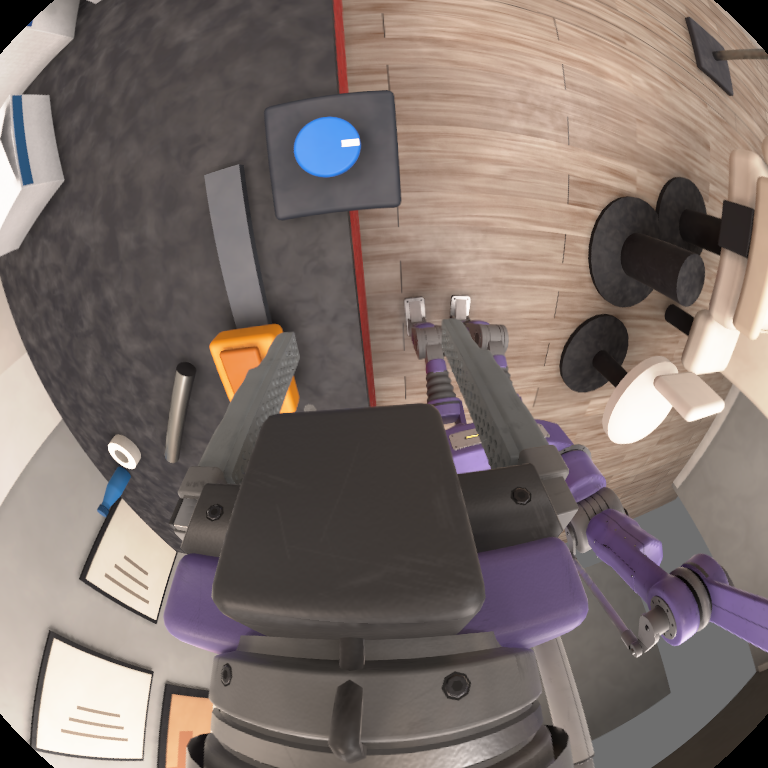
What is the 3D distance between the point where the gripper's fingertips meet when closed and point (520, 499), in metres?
0.13

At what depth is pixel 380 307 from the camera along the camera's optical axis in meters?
1.28

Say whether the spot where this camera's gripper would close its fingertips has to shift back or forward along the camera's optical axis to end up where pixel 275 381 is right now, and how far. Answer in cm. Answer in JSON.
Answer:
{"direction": "back", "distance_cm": 4.1}

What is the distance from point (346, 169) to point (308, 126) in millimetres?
63

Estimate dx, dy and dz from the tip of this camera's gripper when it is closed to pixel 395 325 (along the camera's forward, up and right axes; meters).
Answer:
(1.160, 0.232, 0.059)

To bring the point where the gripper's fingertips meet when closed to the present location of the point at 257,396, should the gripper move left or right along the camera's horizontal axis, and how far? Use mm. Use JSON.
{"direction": "left", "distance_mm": 41}

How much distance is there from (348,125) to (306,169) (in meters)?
0.06

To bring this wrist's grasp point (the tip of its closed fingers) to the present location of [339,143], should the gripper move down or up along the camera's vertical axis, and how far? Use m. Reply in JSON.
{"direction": "up", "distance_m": 0.211}

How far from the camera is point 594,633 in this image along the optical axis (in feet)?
9.55

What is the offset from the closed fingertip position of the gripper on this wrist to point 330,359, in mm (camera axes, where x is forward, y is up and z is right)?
(285, 11, -72)

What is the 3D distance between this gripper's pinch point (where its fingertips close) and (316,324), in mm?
273

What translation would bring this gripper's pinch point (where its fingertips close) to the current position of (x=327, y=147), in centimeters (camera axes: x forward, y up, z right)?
(6.8, 20.8, -4.7)

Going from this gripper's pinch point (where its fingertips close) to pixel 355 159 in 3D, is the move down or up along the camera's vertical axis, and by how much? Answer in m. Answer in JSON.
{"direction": "up", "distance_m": 0.198}

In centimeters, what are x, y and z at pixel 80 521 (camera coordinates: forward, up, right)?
(60.7, -48.2, -106.4)

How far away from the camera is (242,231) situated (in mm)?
321

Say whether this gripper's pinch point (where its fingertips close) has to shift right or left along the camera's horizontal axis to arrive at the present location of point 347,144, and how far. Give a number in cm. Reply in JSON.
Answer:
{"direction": "left", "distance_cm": 2.7}

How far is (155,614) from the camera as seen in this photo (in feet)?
2.60

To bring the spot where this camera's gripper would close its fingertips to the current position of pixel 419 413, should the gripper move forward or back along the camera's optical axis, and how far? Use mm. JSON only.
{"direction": "back", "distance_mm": 118}

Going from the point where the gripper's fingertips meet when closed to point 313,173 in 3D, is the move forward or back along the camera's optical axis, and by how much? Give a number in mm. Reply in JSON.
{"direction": "forward", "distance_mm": 84}

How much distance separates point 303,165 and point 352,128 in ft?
0.20
